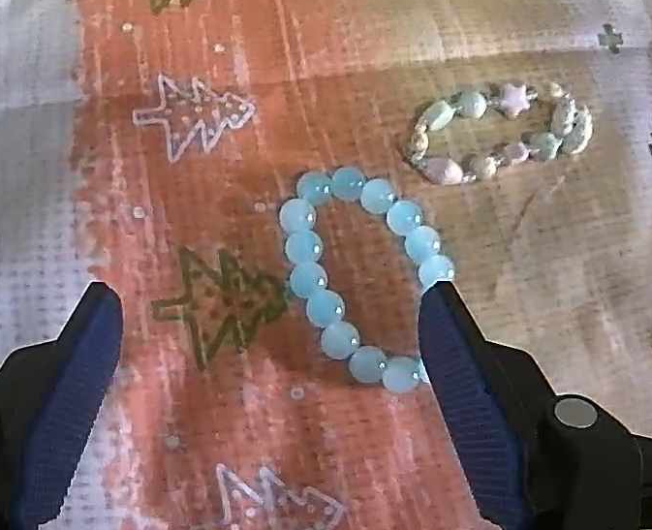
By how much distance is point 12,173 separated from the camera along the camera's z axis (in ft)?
0.584

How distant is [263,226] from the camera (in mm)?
191

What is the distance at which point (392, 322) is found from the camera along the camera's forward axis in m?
0.184

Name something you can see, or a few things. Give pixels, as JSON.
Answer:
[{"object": "pastel mixed-bead bracelet", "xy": [502, 135]}, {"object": "pale blue round-bead bracelet", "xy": [361, 280]}]

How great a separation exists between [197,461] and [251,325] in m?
0.045

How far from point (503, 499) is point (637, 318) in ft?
0.502

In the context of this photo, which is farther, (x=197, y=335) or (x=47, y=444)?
(x=197, y=335)

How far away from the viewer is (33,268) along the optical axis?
169 millimetres

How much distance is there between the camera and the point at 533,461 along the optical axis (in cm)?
7.7

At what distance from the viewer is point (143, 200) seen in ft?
0.608

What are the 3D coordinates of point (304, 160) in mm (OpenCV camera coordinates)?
(-7, -36, 202)

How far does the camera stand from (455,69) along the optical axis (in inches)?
8.78

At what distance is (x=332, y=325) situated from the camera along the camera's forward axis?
0.595 ft

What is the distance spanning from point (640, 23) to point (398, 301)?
0.644ft

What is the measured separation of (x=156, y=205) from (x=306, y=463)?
93 mm

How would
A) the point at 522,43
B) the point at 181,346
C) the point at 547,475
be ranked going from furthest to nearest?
the point at 522,43, the point at 181,346, the point at 547,475

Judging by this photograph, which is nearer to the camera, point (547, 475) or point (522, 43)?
point (547, 475)

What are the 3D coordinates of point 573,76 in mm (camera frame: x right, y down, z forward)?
(108, -76, 231)
